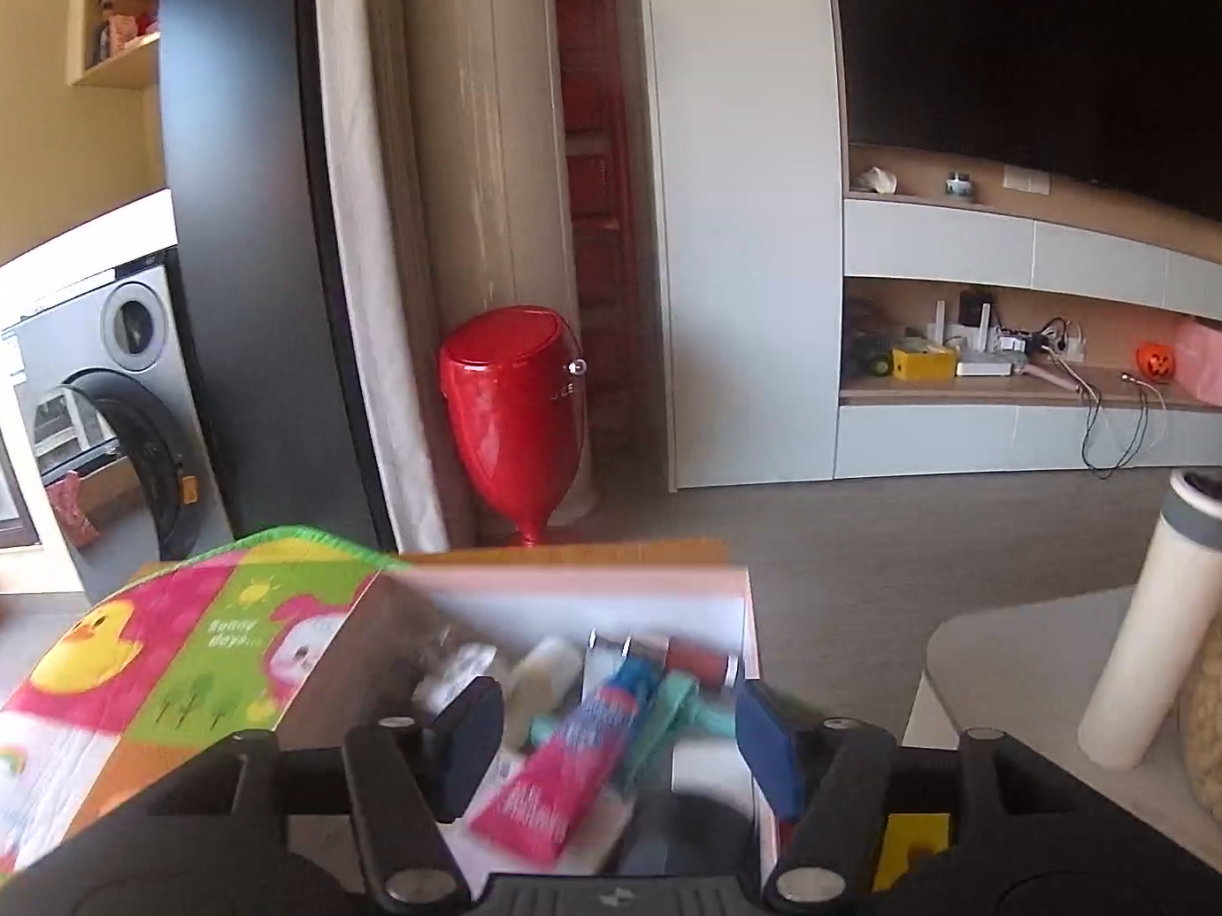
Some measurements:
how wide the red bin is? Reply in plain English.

Around 25.2 cm, I'd say.

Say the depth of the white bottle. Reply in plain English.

Approximately 32.5 cm.

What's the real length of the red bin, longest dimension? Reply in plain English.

I'd guess 41.7 cm.

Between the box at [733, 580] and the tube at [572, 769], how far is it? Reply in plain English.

They're about 12.6 cm apart.

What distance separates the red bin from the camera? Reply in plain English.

It's 114.3 cm away.

